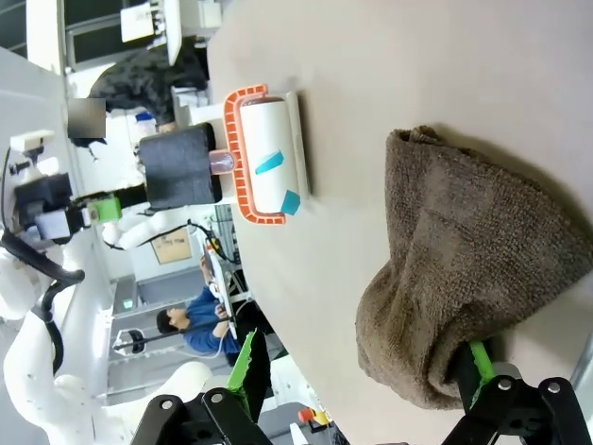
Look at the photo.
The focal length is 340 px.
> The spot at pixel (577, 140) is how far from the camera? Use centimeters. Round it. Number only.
10
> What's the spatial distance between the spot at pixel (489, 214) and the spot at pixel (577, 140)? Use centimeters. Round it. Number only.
5
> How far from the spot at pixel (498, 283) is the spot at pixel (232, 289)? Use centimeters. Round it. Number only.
236
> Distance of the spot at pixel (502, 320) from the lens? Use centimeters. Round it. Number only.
12
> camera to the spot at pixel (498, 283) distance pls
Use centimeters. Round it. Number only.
12
